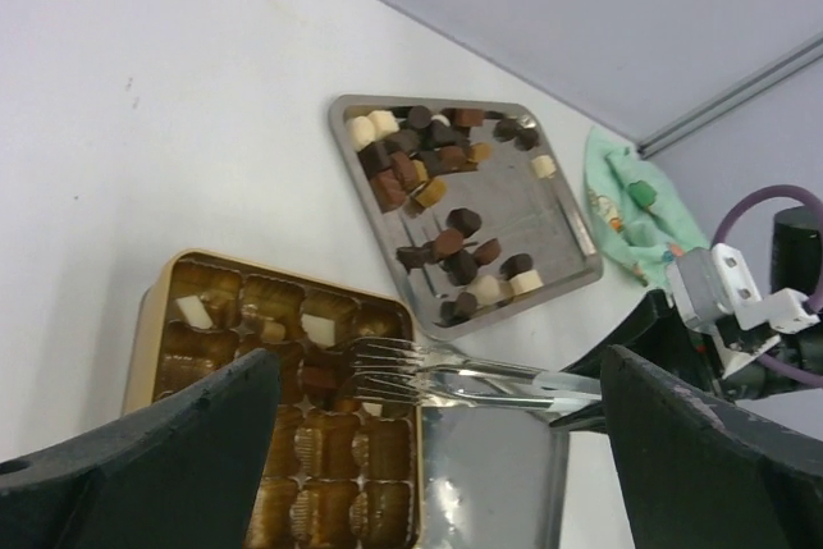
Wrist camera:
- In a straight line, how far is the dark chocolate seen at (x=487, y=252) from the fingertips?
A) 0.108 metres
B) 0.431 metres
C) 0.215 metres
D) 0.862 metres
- B
